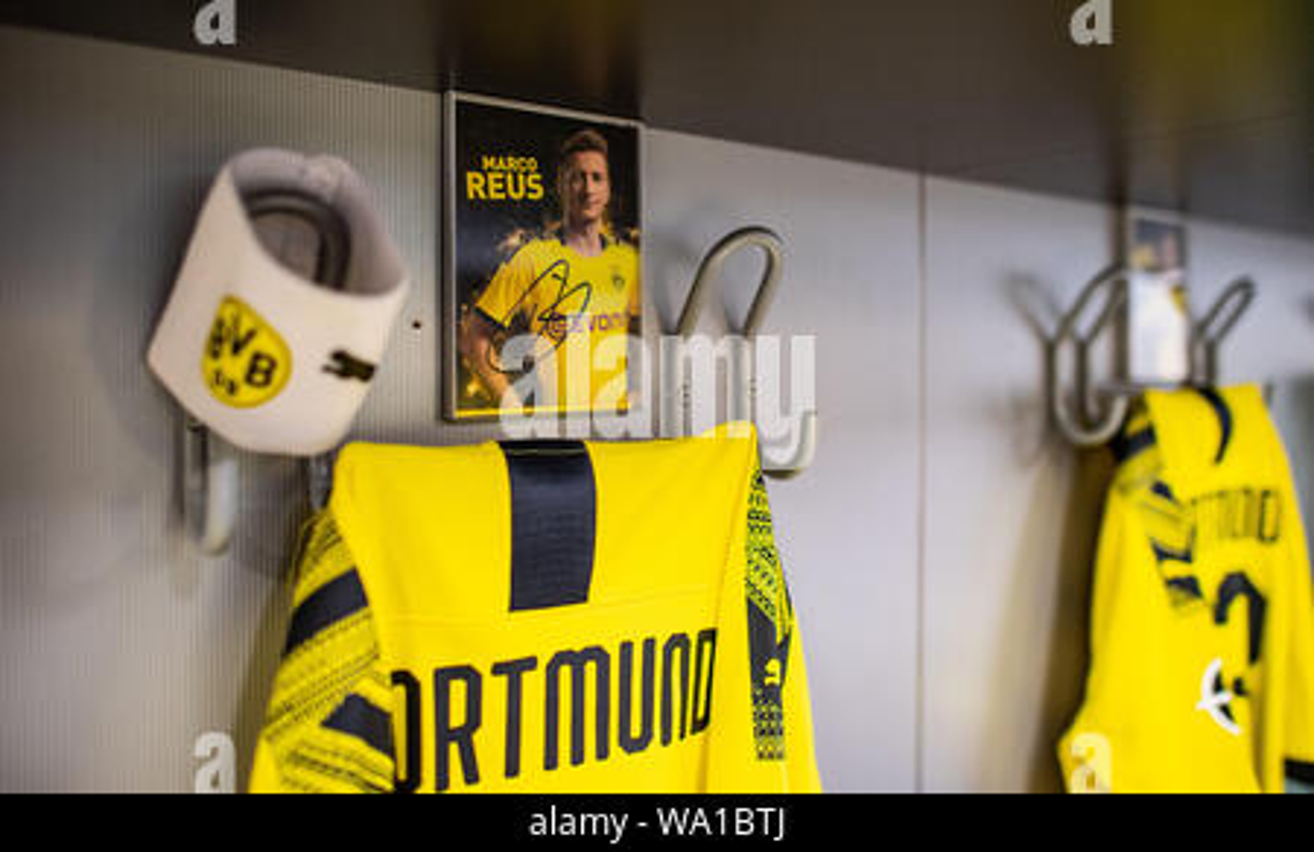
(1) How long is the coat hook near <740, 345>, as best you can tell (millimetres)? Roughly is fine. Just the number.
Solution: 128
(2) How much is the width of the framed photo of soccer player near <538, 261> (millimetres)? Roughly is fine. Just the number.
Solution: 94
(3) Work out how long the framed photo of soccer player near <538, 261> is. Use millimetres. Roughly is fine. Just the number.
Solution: 145
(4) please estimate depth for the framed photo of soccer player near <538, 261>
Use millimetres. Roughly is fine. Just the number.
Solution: 663
